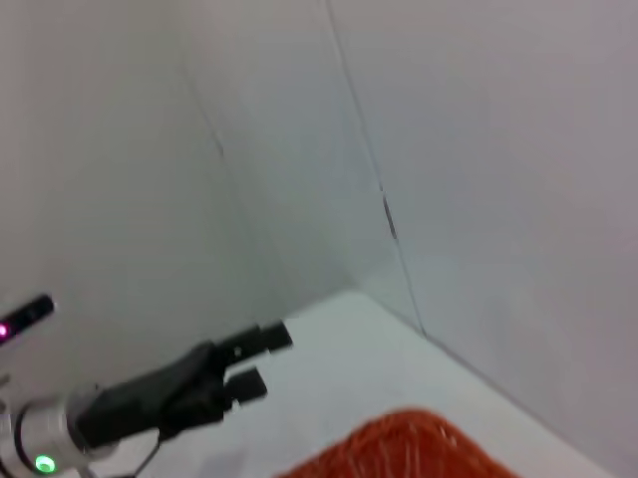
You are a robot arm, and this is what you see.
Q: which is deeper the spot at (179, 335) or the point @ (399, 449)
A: the spot at (179, 335)
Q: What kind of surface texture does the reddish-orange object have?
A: Ridged or ribbed
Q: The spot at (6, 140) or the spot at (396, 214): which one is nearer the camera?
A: the spot at (396, 214)
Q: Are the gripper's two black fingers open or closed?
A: The gripper is open, with a gap between its fingertips.
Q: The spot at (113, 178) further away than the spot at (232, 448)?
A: yep
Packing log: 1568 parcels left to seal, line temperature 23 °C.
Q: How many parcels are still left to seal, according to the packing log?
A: There are 1568 parcels left to seal.
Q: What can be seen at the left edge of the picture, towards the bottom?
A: It is a robotic gripper with black fingers and a light grey body.
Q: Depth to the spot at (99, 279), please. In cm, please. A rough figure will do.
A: 105 cm
